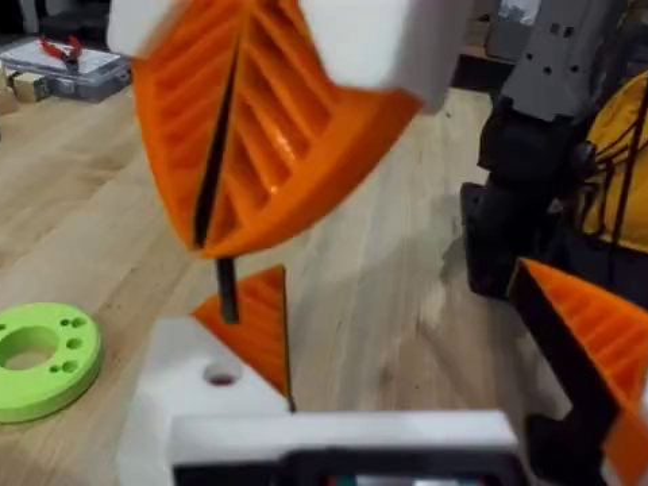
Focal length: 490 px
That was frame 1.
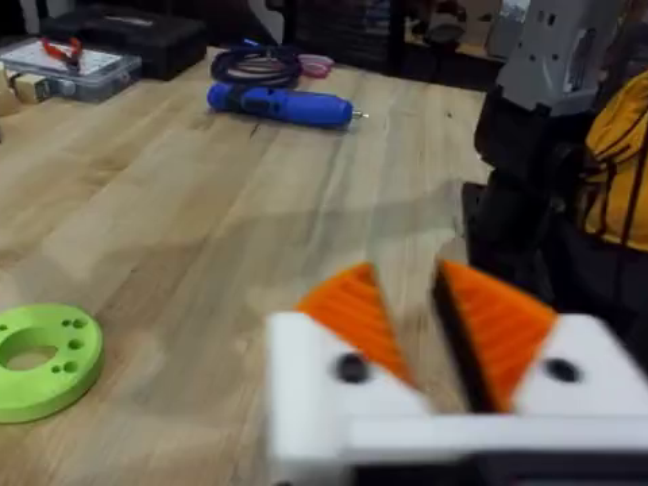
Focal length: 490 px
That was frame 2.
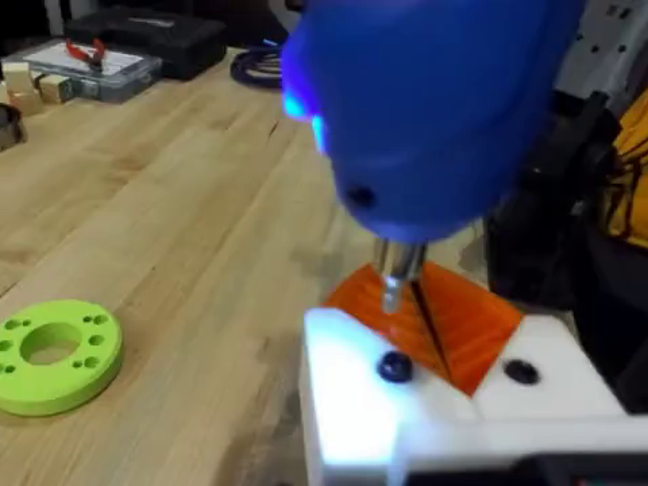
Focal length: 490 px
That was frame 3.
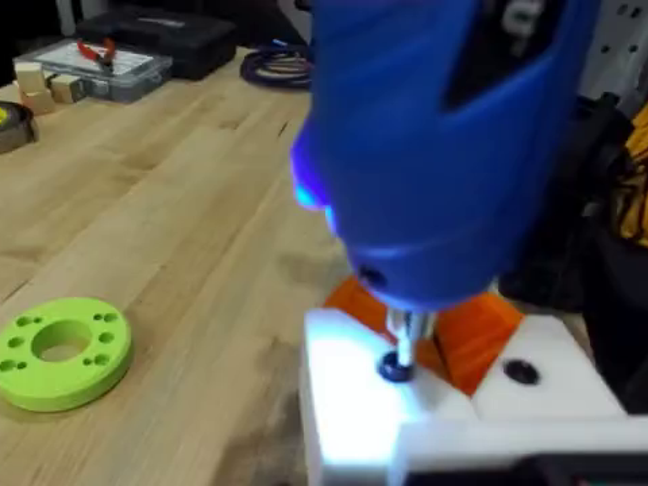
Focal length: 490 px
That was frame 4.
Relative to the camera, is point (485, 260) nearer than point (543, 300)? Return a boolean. true
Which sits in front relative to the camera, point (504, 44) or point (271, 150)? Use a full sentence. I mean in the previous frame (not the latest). Of point (504, 44) and point (271, 150), the one in front from the camera's view is point (504, 44).
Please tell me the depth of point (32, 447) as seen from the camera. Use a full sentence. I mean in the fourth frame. The camera depth at point (32, 447) is 27.7 cm.
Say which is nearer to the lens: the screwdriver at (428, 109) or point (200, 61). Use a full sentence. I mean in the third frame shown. Of point (200, 61) and the screwdriver at (428, 109), the one nearer the lens is the screwdriver at (428, 109).
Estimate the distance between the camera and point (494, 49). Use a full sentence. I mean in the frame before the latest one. The camera is separated from point (494, 49) by 7.3 cm.
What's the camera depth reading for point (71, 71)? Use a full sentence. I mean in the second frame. The depth of point (71, 71) is 65.9 cm.
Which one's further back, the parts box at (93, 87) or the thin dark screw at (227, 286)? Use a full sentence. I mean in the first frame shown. Of the parts box at (93, 87) and the thin dark screw at (227, 286), the one with the larger depth is the parts box.
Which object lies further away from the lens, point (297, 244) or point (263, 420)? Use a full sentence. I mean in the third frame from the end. Of the two, point (297, 244) and point (263, 420), the farther is point (297, 244).
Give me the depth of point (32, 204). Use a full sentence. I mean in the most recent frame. Point (32, 204) is at a depth of 46.9 cm.
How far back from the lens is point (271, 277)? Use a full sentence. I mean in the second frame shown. Point (271, 277) has a depth from the camera of 42.6 cm.
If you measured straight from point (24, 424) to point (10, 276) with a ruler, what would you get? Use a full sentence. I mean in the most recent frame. The real-world distance between point (24, 424) and point (10, 276) is approximately 15.0 cm.
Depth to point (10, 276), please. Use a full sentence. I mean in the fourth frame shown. The camera sees point (10, 276) at a depth of 38.6 cm.
